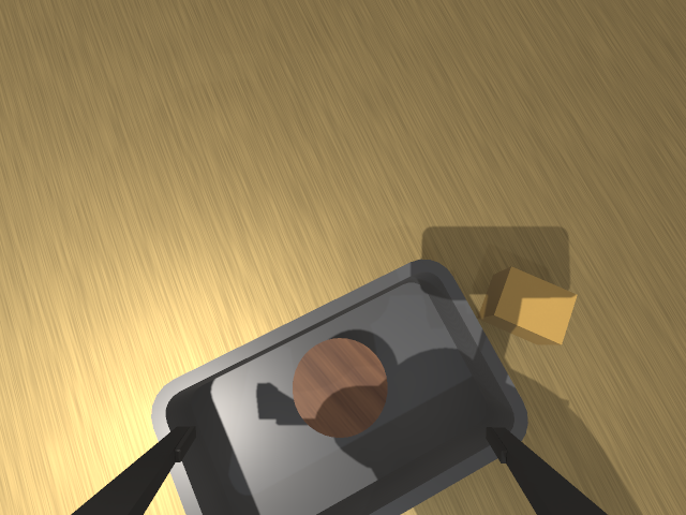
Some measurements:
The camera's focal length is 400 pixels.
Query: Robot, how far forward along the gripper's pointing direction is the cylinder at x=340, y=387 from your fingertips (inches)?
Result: 1.4 inches ahead.
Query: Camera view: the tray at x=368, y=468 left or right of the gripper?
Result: Right, I think.
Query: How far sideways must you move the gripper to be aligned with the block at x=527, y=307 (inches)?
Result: It comes to 3.7 inches to the right.
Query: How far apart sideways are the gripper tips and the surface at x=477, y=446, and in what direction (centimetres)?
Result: 6.2 centimetres to the right.
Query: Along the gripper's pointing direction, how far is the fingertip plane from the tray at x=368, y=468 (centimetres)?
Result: It's 4.6 centimetres.
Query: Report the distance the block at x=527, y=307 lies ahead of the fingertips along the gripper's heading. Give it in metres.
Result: Still 0.056 metres.
